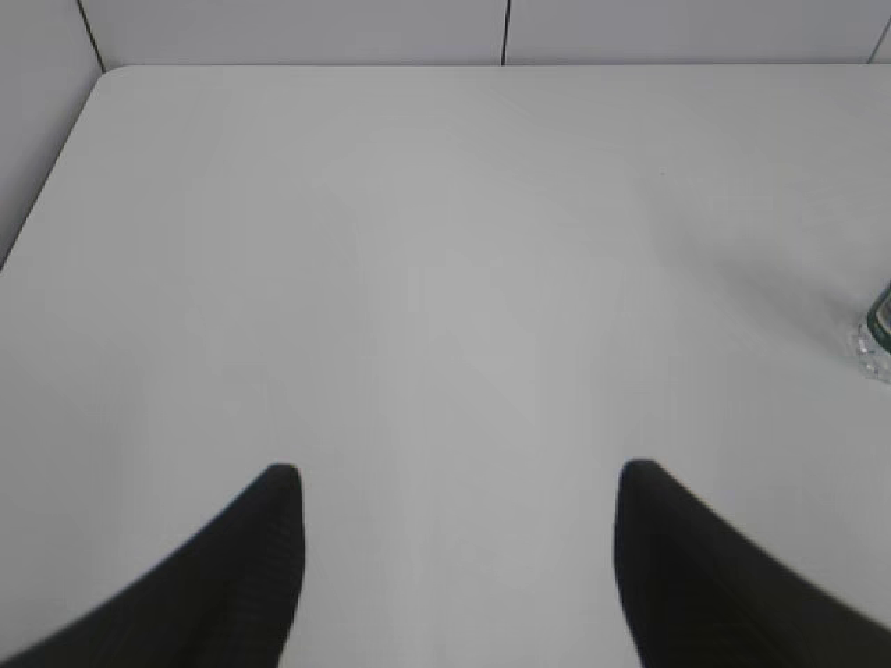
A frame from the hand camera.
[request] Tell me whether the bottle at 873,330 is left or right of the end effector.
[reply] Right
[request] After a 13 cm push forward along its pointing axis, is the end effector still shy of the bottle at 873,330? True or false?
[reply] True
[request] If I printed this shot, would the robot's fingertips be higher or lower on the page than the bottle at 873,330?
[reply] Lower
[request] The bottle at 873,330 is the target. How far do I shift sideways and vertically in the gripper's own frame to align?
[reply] Right 27.2 cm; down 9.6 cm
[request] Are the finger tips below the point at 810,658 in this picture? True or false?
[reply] False
